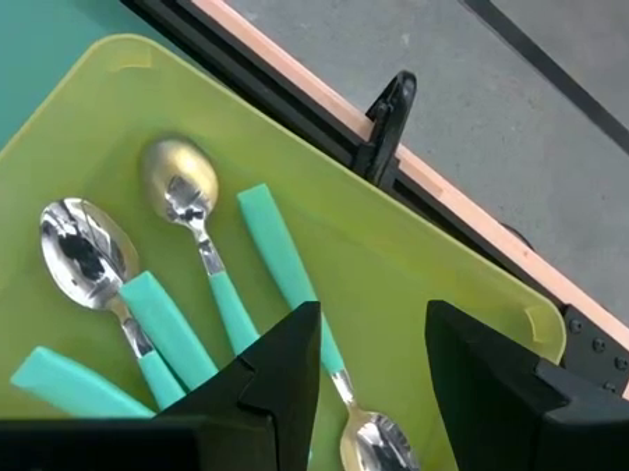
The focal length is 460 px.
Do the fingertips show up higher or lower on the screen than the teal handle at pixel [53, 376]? Higher.
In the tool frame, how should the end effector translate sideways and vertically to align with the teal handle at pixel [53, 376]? 0.136 metres left and 0.065 metres down.
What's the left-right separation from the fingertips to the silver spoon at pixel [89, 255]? 0.126 metres left.
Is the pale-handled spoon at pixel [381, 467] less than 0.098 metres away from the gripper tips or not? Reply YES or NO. NO.
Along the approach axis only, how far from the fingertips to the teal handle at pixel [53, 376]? 0.069 metres.
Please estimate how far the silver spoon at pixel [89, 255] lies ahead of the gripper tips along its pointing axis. 0.097 metres.
